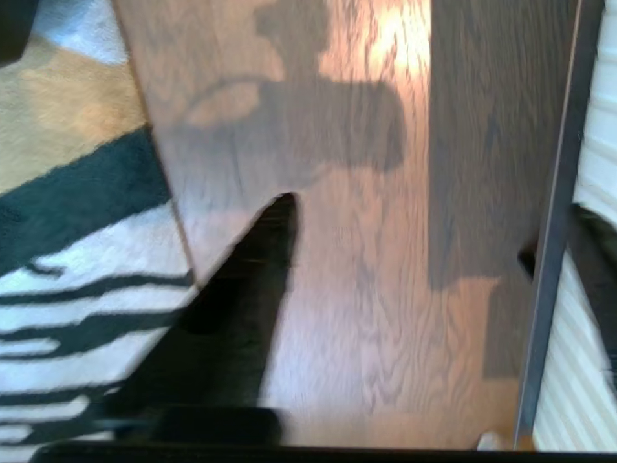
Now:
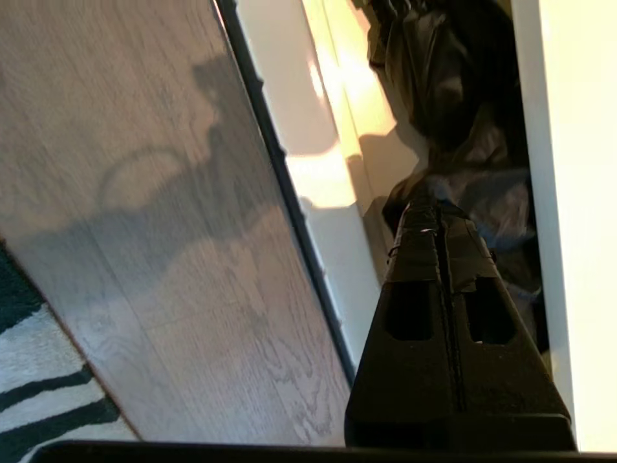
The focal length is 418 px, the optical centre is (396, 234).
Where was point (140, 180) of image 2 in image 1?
[297, 97]
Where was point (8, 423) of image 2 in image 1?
[107, 307]
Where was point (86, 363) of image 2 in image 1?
[191, 268]
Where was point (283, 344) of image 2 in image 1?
[381, 305]
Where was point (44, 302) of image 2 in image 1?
[171, 198]
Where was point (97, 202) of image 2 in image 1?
[250, 109]
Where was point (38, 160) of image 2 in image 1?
[206, 50]
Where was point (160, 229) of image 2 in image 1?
[301, 153]
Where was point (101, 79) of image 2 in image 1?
out of view
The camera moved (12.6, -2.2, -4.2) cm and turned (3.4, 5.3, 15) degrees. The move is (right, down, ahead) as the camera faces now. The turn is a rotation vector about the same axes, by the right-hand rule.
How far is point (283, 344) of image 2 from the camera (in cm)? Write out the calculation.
In image 1: (381, 305)
Lens distortion: small
Without the rotation = (381, 305) rotated by (-3.4, -5.3, -15) degrees = (365, 338)
Parallax in x = 365 − 283 = 82 px
Pixels from centre = 365 − 396 = -31 px
Depth = (focal length × move right − pixels from centre × move ahead) / parallax = (418 × 12.6 − (-31) × (-4.2)) / 82 = (5266.8 − 130.2) / 82 = 5136.6 / 82 = 62.6 cm
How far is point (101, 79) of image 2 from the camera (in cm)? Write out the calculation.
In image 1: out of view, so can't triangulate
Depth by eye ≈ 46.1 cm
